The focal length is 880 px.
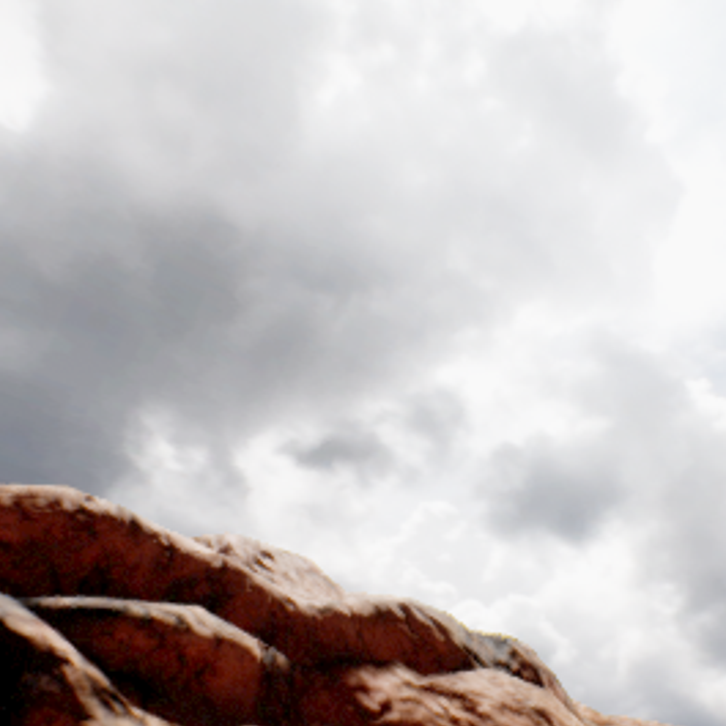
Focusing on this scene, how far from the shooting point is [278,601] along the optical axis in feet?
102

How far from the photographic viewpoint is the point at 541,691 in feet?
109

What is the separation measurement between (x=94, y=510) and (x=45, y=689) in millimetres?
9016

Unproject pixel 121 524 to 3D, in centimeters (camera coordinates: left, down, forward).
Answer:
(781, 561, 2967)

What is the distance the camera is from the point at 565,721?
32112mm

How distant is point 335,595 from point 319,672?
13054 mm

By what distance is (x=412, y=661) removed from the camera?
32223 millimetres

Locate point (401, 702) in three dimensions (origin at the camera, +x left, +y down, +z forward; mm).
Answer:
(-1424, 11895, 29265)

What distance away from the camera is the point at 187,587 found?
1170 inches

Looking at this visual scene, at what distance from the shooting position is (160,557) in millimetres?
29774

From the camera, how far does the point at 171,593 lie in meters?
29.4

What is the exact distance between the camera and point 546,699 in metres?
32.6

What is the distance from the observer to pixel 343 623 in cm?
3201

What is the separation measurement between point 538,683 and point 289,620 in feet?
38.0

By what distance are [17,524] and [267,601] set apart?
27.7 feet

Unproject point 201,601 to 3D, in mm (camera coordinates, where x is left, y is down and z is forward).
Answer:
(5298, 8275, 29684)

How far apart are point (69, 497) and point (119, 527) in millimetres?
2102
